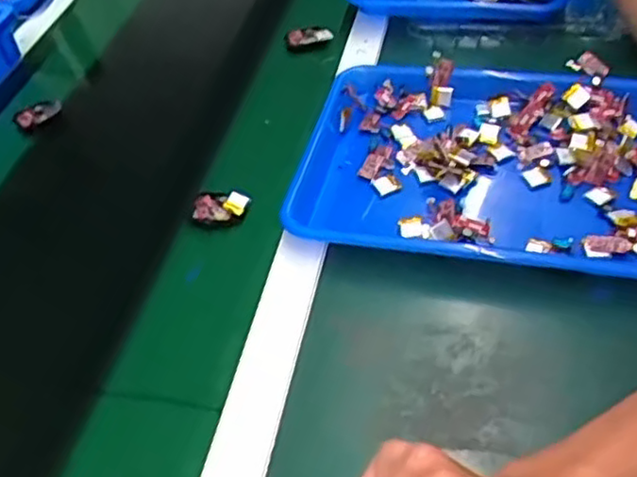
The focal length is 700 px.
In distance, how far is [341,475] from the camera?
44.6 centimetres

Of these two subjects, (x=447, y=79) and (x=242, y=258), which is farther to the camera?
(x=447, y=79)

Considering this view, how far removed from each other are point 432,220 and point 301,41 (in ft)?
1.10

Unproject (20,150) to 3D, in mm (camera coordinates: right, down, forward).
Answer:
(-309, -92, 729)

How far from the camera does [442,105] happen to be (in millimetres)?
683

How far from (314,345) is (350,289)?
64 millimetres

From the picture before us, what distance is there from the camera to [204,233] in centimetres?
60.7

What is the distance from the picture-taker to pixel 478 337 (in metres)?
0.50

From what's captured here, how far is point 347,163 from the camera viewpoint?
2.114 feet

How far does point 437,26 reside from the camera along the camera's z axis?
0.77 metres

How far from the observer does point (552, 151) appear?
0.61 metres

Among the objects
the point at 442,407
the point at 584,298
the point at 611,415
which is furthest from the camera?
the point at 584,298

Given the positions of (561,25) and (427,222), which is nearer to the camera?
(427,222)

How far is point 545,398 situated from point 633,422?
0.08 metres

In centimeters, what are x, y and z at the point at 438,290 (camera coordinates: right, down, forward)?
(9.4, 4.1, 54.5)

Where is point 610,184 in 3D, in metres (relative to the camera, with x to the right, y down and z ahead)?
(0.245, -0.046, 0.578)

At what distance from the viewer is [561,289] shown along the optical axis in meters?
0.53

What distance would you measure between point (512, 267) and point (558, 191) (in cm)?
10.2

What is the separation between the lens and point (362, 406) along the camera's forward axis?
46.9cm

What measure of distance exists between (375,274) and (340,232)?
0.04 meters

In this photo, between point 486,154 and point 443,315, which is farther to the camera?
point 486,154

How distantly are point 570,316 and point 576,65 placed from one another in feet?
0.88

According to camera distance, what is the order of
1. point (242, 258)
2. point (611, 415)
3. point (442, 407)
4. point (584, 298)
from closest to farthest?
point (611, 415), point (442, 407), point (584, 298), point (242, 258)
